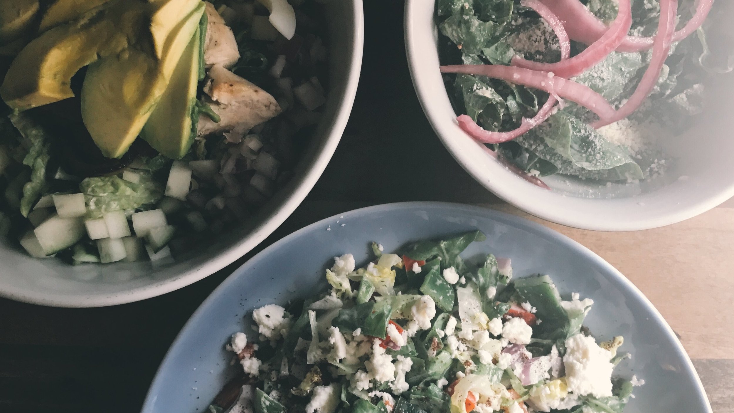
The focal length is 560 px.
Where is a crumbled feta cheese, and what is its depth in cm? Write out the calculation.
Pixel: (587, 367)
Edge pixels: (575, 335), (599, 397)
Span in the image = √((599 − 575)² + (397 − 335)²) = 66 px
Actual span ≈ 3.2 cm
Depth = focal length × actual span ÷ span in the image = 560 × 3.2 ÷ 66 = 27.2 cm
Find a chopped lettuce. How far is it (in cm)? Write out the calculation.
Pixel: (119, 193)
Edge pixels: (84, 195), (163, 190)
Span in the image = √((163 − 84)² + (195 − 190)²) = 79 px
Actual span ≈ 3.2 cm
Depth = focal length × actual span ÷ span in the image = 560 × 3.2 ÷ 79 = 22.7 cm
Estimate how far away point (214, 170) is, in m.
0.240
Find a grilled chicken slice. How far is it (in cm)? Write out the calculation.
Pixel: (235, 103)
Edge pixels: (206, 99), (279, 111)
Span in the image = √((279 − 206)² + (111 − 99)²) = 74 px
Actual span ≈ 3.0 cm
Depth = focal length × actual span ÷ span in the image = 560 × 3.0 ÷ 74 = 22.7 cm
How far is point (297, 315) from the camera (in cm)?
27.4
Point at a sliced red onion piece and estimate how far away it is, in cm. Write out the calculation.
Pixel: (540, 84)
Edge pixels: (442, 66), (614, 109)
Span in the image = √((614 − 442)² + (109 − 66)²) = 177 px
Actual span ≈ 7.4 cm
Depth = focal length × actual span ÷ span in the image = 560 × 7.4 ÷ 177 = 23.4 cm
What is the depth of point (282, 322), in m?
0.266
